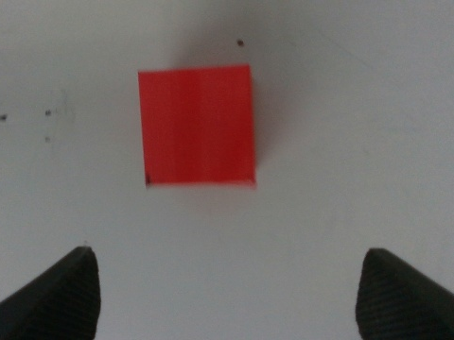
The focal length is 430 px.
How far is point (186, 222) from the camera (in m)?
0.25
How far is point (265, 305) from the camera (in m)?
0.25
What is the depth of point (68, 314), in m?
0.10
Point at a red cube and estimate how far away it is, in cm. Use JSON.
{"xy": [197, 126], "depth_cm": 18.4}
